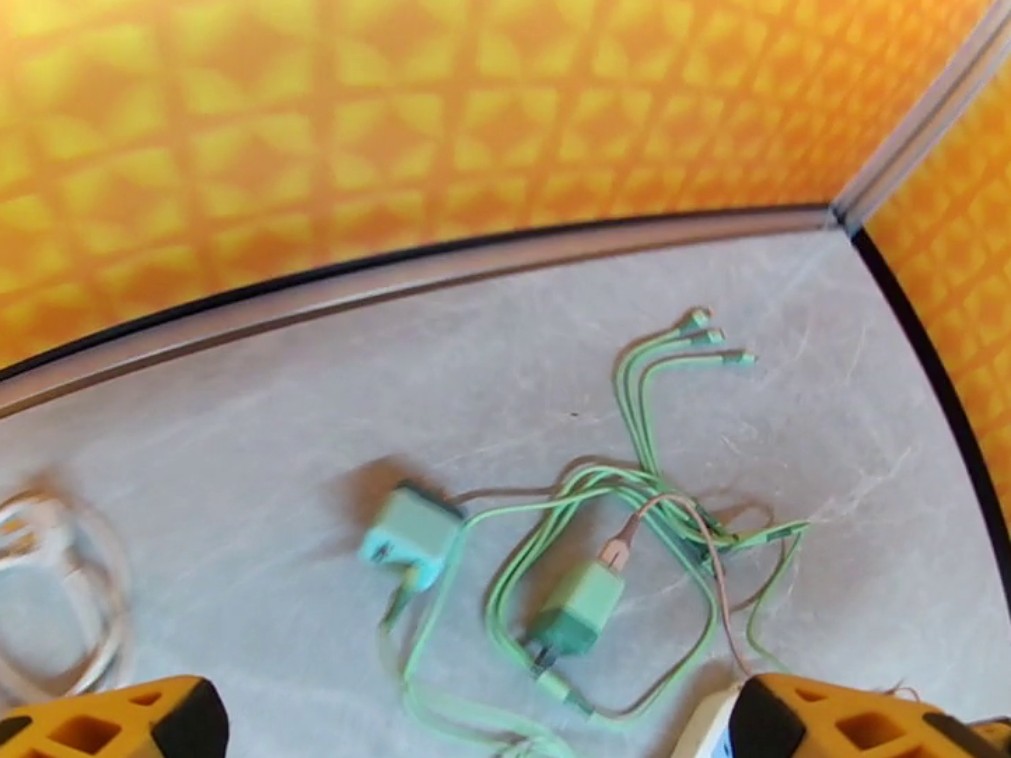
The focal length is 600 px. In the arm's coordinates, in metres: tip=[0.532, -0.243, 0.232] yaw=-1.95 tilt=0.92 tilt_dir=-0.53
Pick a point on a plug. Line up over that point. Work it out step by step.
Plug: at (413, 531)
Spot straight below the gripper: (390, 679)
Offset right in the picture ≈ 0.009 m
Offset up in the picture ≈ 0.076 m
Picture right, in the arm's axes = (cos(yaw), sin(yaw)) = (cos(-1.95), sin(-1.95)) = (-0.370, -0.929)
Picture up, in the arm's axes = (-sin(yaw), cos(yaw)) = (0.929, -0.370)
Move = offset right * picture right + offset up * picture up = 0.009 * (-0.370, -0.929) + 0.076 * (0.929, -0.370) = (0.067, -0.036) m
Goal = tip + move = (0.532, -0.243) + (0.067, -0.036) = (0.599, -0.279) m
Length of the move = sqrt(0.067^2 + (-0.036)^2) = 0.076 m
Already lined up (within 0.02 m)? 0.076 >= 0.02, so no
